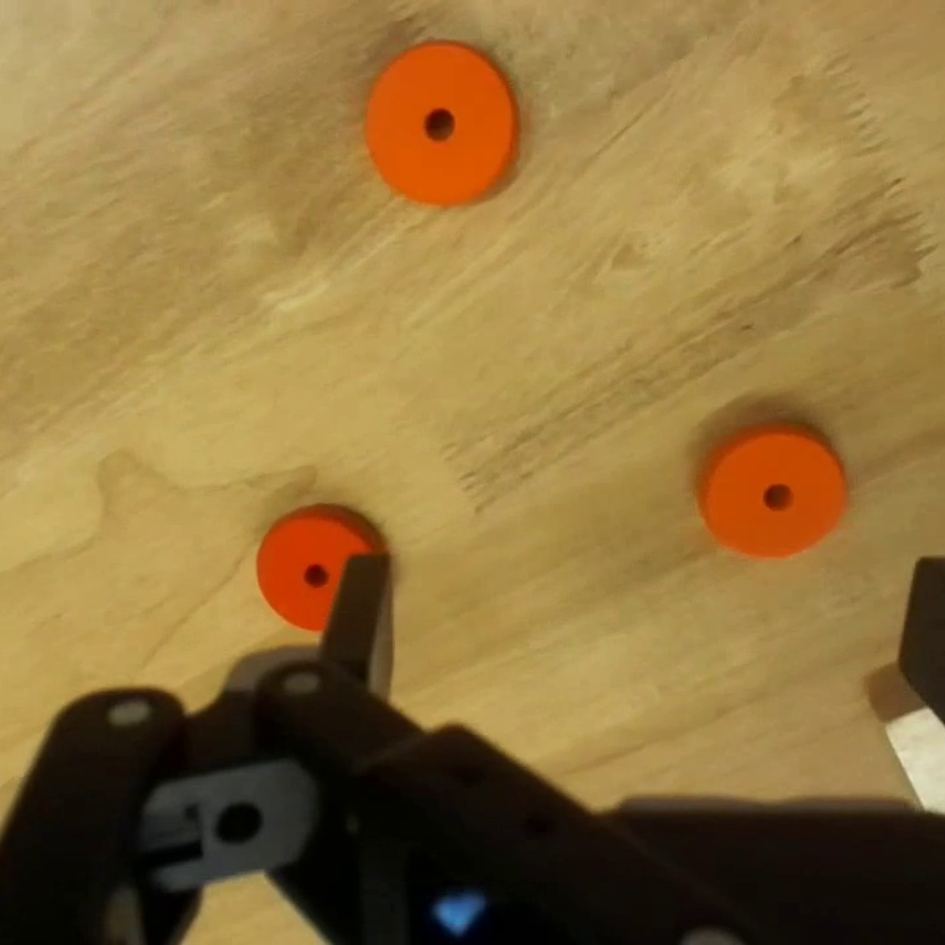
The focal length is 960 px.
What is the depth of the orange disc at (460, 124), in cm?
22.7
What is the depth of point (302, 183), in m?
0.247
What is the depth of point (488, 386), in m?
0.260
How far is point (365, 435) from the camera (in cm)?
26.7
